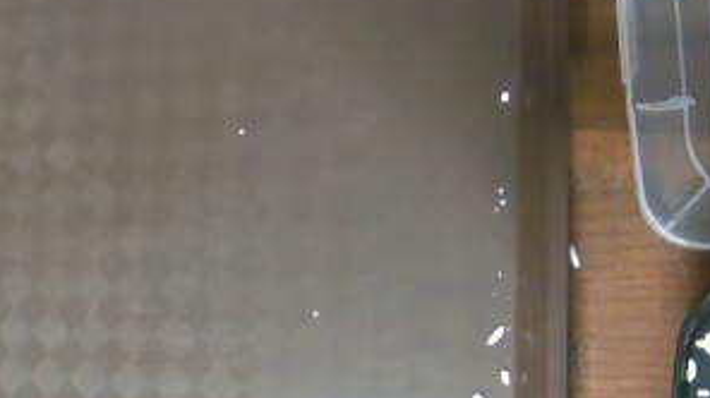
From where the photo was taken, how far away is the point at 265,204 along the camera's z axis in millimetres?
275

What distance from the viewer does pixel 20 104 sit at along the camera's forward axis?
30.5cm

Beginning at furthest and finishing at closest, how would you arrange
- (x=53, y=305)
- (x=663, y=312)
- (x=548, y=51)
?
(x=53, y=305), (x=548, y=51), (x=663, y=312)

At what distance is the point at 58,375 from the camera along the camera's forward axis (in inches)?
11.04

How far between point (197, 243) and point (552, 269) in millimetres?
121

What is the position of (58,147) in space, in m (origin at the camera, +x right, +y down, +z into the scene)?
(-0.116, -0.020, 0.297)

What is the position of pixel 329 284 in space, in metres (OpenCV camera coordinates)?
(-0.009, 0.029, 0.265)

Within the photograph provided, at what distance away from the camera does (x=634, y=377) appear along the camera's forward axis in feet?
0.788

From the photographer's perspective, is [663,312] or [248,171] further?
[248,171]

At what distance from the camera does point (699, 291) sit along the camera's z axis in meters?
0.241

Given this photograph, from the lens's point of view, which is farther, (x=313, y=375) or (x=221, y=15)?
(x=221, y=15)

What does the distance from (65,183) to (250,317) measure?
0.093 m

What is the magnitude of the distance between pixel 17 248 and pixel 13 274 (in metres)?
0.011

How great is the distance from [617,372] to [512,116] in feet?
0.283

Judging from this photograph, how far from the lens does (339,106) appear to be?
0.275m

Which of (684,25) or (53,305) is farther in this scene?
(53,305)

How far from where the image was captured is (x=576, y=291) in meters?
0.249

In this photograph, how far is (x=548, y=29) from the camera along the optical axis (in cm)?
26.4

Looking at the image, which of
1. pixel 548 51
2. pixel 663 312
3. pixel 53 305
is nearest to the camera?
pixel 663 312

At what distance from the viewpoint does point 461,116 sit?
0.869 feet

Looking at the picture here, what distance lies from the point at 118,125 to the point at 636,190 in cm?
18.2

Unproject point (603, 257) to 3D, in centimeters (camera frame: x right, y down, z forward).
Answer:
(7.5, 1.9, 24.9)

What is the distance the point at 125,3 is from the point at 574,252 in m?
0.189
